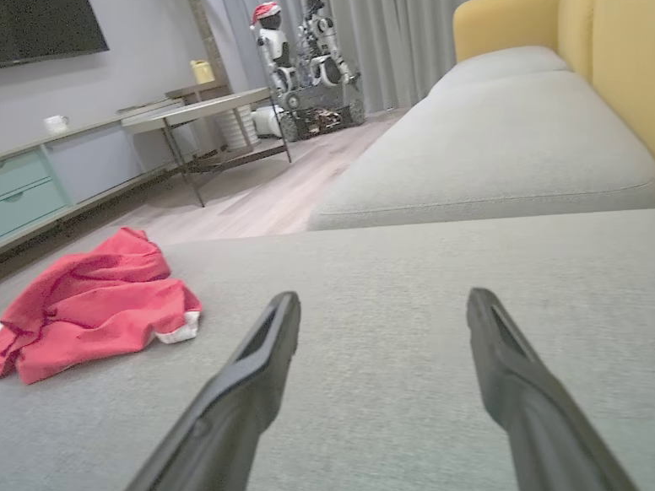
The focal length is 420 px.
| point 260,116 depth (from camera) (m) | 3.68 |
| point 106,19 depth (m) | 2.80 |
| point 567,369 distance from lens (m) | 0.21 |
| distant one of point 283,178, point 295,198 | point 283,178 |
